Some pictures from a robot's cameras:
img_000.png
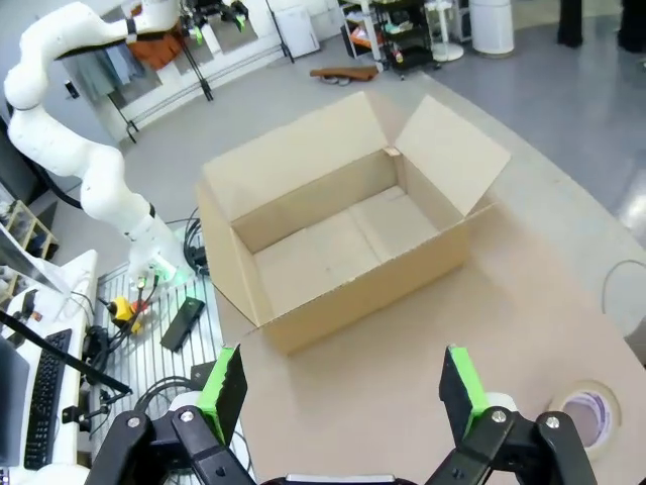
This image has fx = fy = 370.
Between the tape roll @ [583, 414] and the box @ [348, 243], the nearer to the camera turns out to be the tape roll.
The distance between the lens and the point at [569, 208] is 158.0 centimeters.
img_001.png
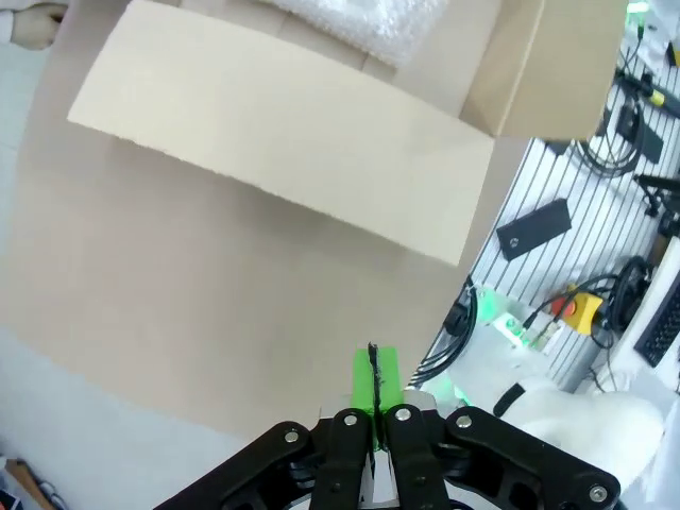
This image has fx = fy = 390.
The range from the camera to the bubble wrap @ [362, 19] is 34.2 centimeters.
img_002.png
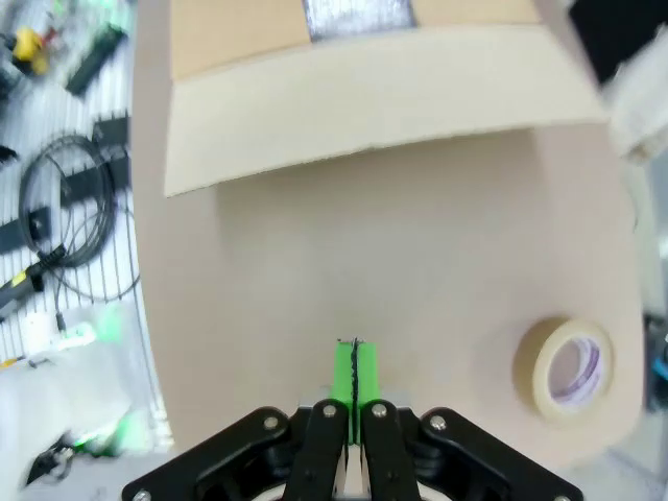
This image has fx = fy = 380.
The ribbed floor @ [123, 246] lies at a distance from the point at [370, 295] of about 40.6 centimeters.
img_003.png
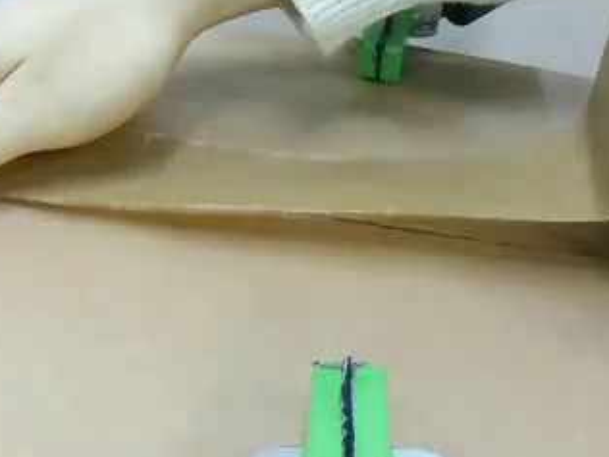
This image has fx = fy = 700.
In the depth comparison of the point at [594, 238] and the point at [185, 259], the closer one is the point at [185, 259].
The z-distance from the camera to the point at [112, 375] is 15.8 centimeters.
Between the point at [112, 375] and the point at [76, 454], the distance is 2.3 centimeters.
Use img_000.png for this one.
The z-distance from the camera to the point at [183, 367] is 80.3 centimeters.
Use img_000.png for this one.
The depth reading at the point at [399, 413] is 47.9 centimeters.
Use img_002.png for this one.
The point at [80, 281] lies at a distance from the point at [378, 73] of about 55.8 centimeters.
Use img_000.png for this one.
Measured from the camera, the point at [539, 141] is 192.5 centimeters away.
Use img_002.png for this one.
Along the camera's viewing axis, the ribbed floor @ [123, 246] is 53.5 centimeters out.
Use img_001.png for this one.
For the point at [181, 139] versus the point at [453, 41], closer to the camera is the point at [181, 139].
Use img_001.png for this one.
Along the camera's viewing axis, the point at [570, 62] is 23.3 centimeters out.
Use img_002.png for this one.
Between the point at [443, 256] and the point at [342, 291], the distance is 10.9 centimeters.
